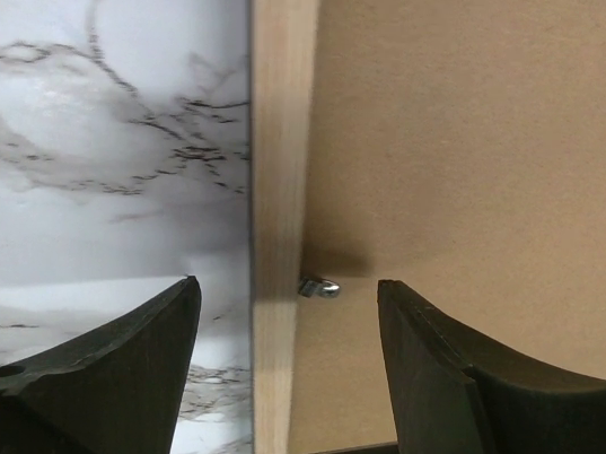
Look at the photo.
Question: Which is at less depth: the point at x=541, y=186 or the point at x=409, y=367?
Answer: The point at x=409, y=367

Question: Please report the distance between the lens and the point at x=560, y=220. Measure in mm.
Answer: Approx. 166 millimetres

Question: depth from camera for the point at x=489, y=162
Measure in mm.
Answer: Approx. 147 millimetres

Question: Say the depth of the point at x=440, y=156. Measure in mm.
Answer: Approx. 143 millimetres

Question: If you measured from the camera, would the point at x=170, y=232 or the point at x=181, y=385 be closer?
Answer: The point at x=181, y=385

